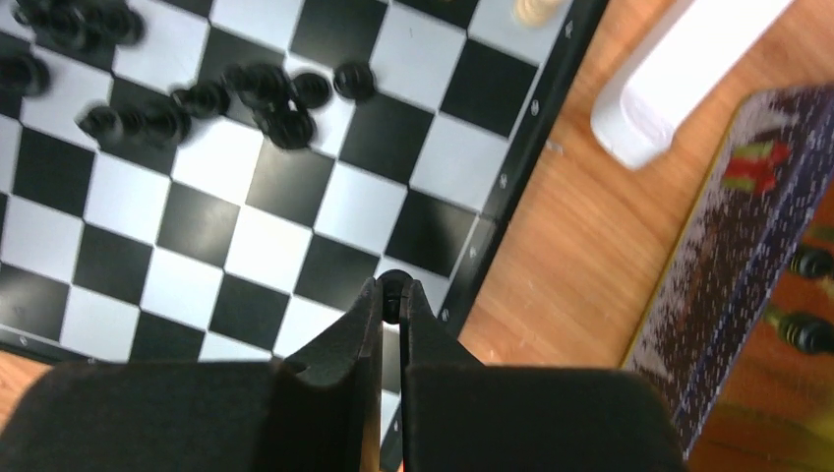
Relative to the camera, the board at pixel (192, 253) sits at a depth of 185 millimeters.
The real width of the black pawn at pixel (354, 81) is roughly 16 millimeters.
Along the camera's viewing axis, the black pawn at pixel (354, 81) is 164 millimeters out.
